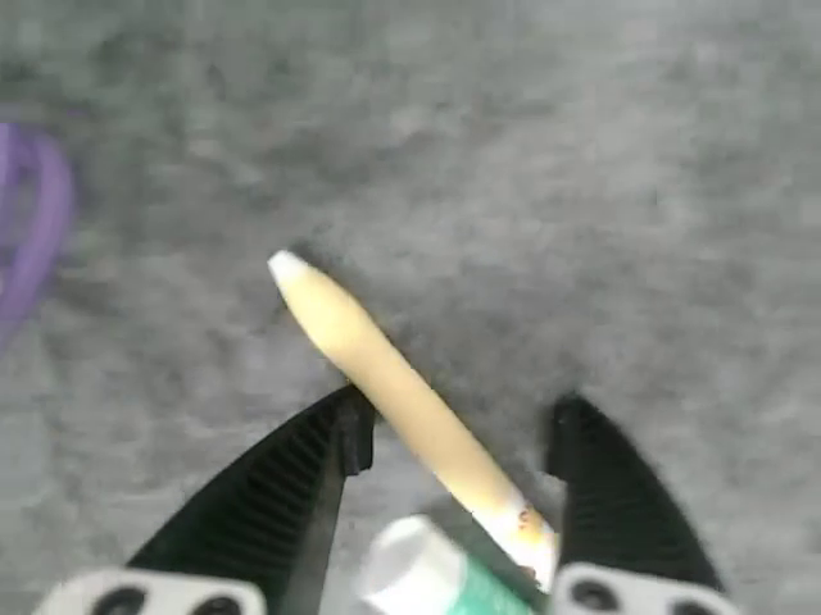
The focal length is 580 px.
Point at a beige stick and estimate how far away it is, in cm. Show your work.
Position in the image: (386, 372)
Endpoints: (398, 433), (439, 396)
Size in the image = √((439 − 398)² + (433 − 396)²) = 55 px
True size ≈ 1.1 cm
Distance = focal length × true size ÷ size in the image = 580 × 1.1 ÷ 55 = 11.6 cm
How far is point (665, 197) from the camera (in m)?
0.102
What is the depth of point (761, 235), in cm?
10.5
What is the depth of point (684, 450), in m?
0.123
